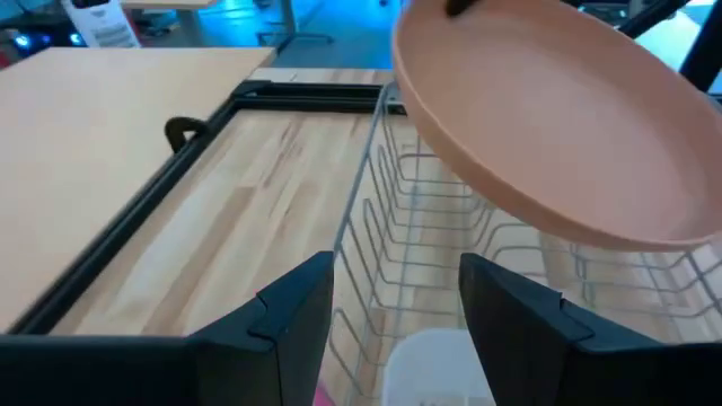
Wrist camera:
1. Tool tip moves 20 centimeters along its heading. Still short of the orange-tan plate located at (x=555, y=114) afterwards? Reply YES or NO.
NO
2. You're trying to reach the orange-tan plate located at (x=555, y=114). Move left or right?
right
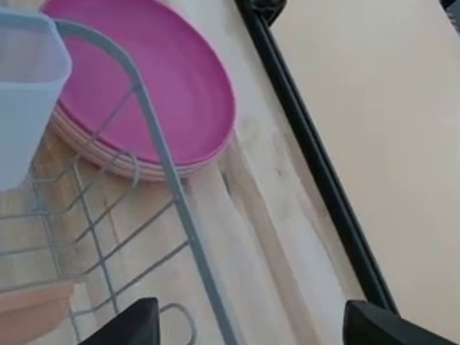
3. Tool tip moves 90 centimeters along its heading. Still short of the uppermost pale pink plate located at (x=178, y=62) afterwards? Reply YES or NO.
NO
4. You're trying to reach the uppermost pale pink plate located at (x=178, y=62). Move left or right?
left
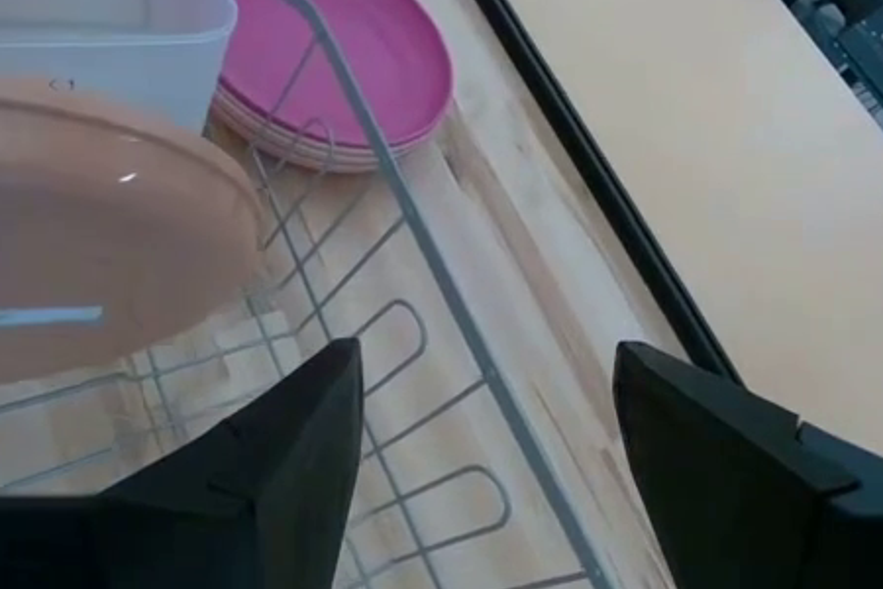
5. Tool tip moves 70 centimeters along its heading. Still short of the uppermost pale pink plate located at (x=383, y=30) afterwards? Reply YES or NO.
NO
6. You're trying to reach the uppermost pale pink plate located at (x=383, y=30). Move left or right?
left
